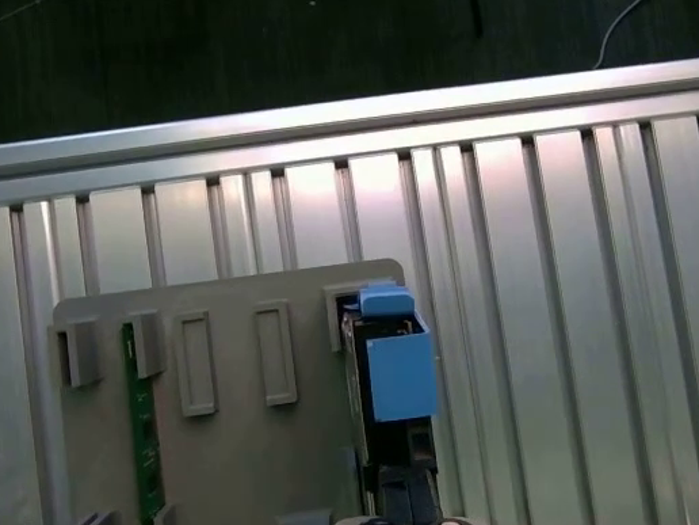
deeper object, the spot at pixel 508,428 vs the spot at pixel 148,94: spot at pixel 148,94
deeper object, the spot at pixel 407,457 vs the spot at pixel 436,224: spot at pixel 436,224
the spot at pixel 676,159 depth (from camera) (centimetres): 33.7
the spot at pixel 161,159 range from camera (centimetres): 33.1
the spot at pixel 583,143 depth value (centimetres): 34.1
